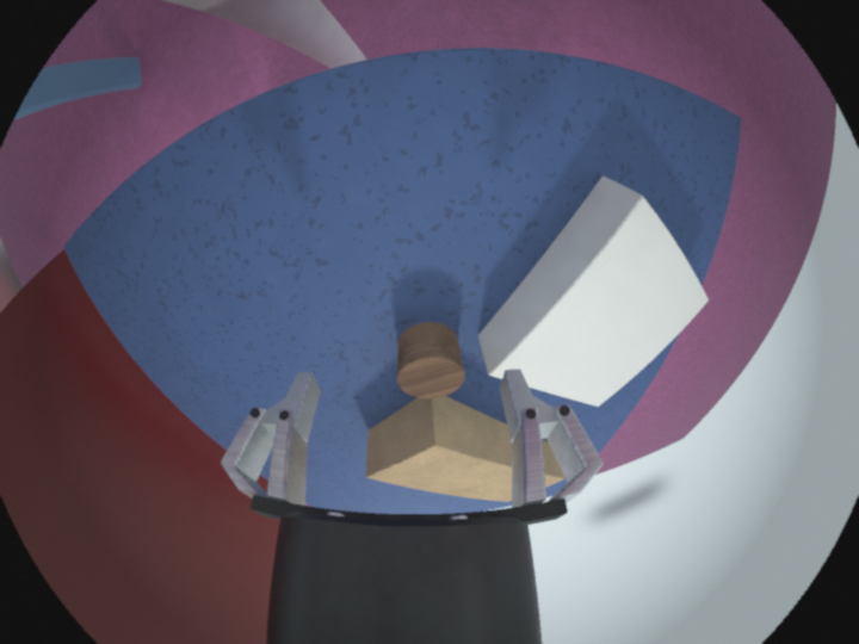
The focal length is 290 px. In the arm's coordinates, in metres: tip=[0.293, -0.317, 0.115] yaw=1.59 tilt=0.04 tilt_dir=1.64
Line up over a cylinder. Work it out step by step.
Cylinder: pixel (430, 360)
Where the gripper would land: (406, 300)
Gap right in the image ≈ 0.013 m
Gap up in the image ≈ -0.021 m
Image right, in the arm's axes = (cos(yaw), sin(yaw)) = (cos(1.59), sin(1.59)) = (-0.019, 1.000)
Image up, in the arm's axes = (-sin(yaw), cos(yaw)) = (-1.000, -0.019)
Move = gap right × image right + gap up × image up = 0.013 × (-0.019, 1.000) + (-0.021) × (-1.000, -0.019) = (0.021, 0.013) m
Target = tip + move = (0.293, -0.317) + (0.021, 0.013) = (0.314, -0.304) m
Length of the move = √(0.021² + 0.013²) = 0.025 m
Lined up before the move (within 0.02 m)? 0.025 ≥ 0.02, so no
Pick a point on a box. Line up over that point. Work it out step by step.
Box: pixel (595, 301)
Where the gripper would land: (406, 300)
Gap right in the image ≈ 0.103 m
Gap up in the image ≈ 0.021 m
Image right, in the arm's axes = (cos(yaw), sin(yaw)) = (cos(1.59), sin(1.59)) = (-0.019, 1.000)
Image up, in the arm's axes = (-sin(yaw), cos(yaw)) = (-1.000, -0.019)
Move = gap right × image right + gap up × image up = 0.103 × (-0.019, 1.000) + 0.021 × (-1.000, -0.019) = (-0.023, 0.103) m
Target = tip + move = (0.293, -0.317) + (-0.023, 0.103) = (0.270, -0.214) m
Length of the move = √((-0.023)² + 0.103²) = 0.106 m
Lined up before the move (within 0.02 m)? 0.106 ≥ 0.02, so no
